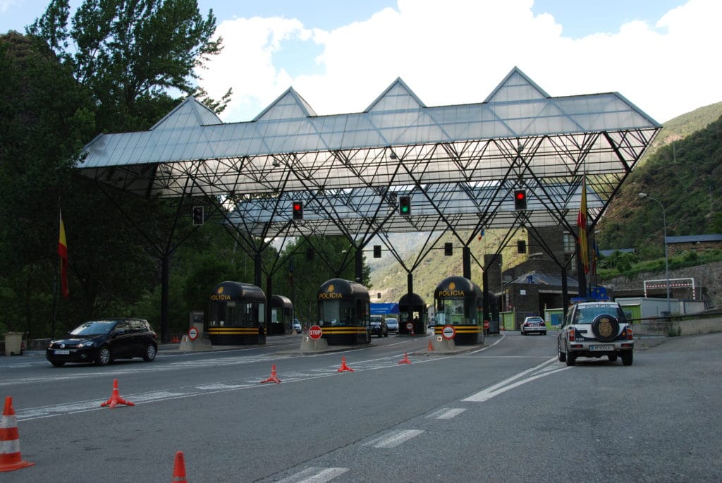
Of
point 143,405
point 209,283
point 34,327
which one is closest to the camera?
point 143,405

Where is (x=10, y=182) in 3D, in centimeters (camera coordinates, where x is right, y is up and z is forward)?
(-1970, 333, 3994)

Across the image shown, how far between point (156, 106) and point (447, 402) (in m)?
45.1

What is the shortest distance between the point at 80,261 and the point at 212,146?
10.6 metres

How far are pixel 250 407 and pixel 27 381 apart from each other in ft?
30.6

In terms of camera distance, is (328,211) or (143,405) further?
(328,211)

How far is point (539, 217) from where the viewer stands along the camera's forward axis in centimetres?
6569

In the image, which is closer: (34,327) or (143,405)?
(143,405)

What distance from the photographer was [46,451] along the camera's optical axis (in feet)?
26.0

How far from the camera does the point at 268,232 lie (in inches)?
2840

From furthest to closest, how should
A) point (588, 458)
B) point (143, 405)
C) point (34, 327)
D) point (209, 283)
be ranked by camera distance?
1. point (209, 283)
2. point (34, 327)
3. point (143, 405)
4. point (588, 458)

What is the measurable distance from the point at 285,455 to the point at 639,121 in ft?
108

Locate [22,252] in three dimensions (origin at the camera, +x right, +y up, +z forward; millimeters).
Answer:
(-19111, -598, 40125)

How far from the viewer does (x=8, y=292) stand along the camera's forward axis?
46375 mm

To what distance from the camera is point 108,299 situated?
156ft

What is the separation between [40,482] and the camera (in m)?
6.40

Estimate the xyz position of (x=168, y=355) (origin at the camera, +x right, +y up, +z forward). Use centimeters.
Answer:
(-903, -533, 3334)

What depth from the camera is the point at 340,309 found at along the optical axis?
38.0m

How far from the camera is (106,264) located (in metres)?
43.3

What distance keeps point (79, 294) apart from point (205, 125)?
14.7m

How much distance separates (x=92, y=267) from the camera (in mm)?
43438

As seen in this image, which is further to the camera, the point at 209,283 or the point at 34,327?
the point at 209,283

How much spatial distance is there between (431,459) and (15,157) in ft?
136
